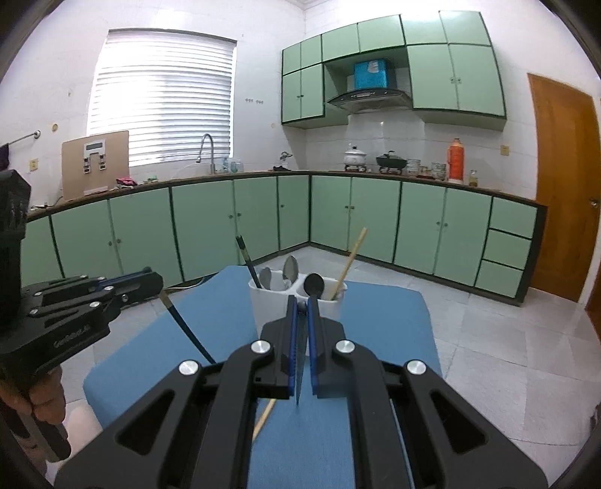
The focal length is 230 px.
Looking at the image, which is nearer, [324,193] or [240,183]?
[240,183]

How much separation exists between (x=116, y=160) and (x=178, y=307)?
1.370 metres

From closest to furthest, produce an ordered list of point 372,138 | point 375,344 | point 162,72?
point 375,344, point 162,72, point 372,138

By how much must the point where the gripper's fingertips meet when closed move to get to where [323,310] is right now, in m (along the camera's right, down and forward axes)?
(0.029, 0.054, 0.191)

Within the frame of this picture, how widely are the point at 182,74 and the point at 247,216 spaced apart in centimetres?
153.2

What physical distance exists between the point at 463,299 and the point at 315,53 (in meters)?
2.690

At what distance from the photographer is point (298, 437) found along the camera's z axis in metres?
0.219

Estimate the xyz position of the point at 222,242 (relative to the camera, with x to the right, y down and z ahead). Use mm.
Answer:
(-602, -37, 1660)

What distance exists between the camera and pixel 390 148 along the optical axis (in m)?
2.083

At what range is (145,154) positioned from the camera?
58.57 inches

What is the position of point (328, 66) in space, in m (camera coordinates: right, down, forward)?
(0.276, -1.901, 1.873)

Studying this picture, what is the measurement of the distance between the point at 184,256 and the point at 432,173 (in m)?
1.932

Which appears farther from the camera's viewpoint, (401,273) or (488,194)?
(401,273)

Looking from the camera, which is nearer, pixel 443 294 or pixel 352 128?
pixel 443 294

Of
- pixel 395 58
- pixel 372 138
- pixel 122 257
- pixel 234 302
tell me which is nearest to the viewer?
pixel 234 302

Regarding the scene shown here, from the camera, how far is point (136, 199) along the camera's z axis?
1.134 meters

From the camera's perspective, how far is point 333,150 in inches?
100.55

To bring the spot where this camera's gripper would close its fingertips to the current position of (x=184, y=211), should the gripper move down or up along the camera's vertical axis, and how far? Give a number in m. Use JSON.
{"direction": "up", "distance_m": 0.277}

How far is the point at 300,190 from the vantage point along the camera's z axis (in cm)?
217.8

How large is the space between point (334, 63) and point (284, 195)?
1519mm

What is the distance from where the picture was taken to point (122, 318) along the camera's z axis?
43.63 inches

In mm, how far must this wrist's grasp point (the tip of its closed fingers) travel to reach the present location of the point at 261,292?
229

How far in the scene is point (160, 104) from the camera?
143.1 cm

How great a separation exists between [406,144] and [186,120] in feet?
6.881

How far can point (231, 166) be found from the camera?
2.096 meters

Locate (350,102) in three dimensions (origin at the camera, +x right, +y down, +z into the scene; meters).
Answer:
(0.456, -1.378, 1.873)

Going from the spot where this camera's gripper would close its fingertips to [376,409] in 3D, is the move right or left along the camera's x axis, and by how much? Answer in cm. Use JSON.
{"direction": "right", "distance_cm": 1.9}
